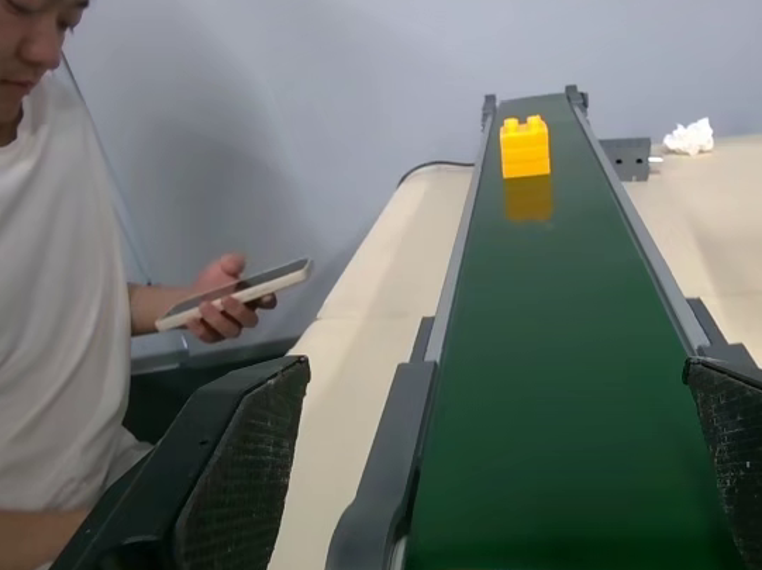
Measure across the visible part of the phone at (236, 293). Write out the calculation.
Physical span ≈ 18.5 cm
Endpoints: (157, 321), (310, 268)
Span in the image = √((310 − 157)² + (321 − 268)²) = 162 px
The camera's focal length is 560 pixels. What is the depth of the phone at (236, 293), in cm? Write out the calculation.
Distance = focal length × physical span ÷ span in the image = 560 × 18.5 ÷ 162 = 64.0 cm
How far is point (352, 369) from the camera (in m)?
0.33
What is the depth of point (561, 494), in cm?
12.8
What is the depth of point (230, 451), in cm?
7.0
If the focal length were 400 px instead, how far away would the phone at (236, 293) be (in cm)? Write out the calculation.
Distance = focal length × physical span ÷ span in the image = 400 × 18.5 ÷ 162 = 45.7 cm
